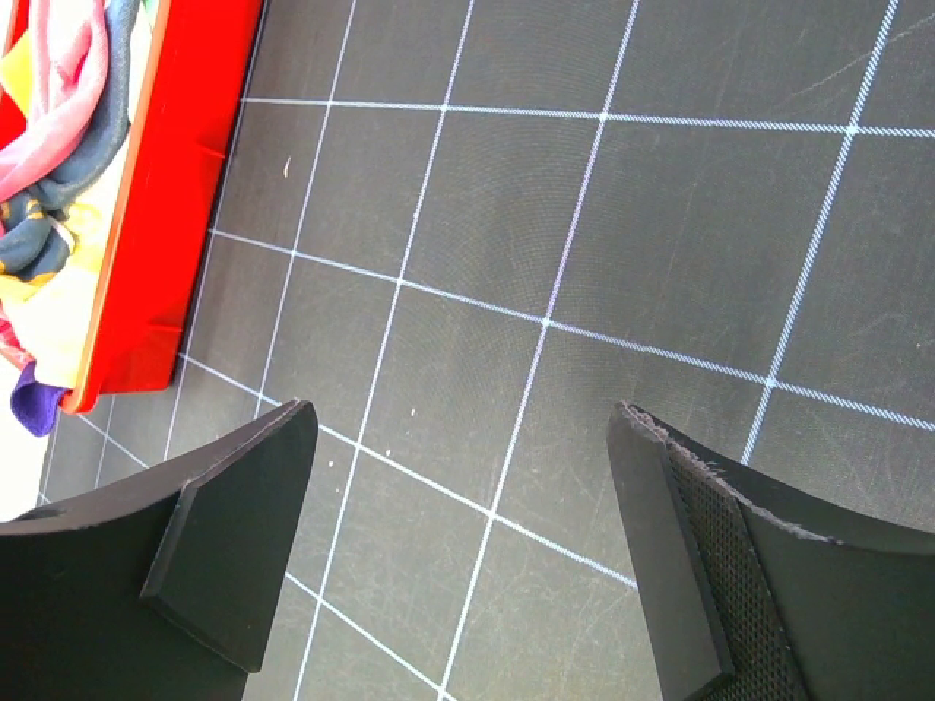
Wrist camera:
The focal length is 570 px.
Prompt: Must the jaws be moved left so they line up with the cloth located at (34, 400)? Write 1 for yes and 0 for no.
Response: 1

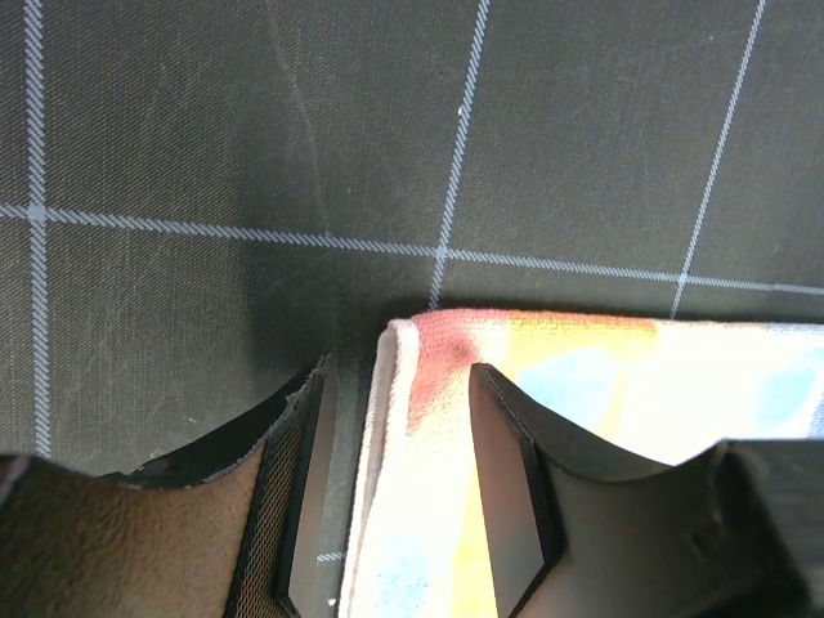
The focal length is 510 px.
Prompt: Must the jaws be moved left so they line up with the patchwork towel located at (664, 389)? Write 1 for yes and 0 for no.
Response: 0

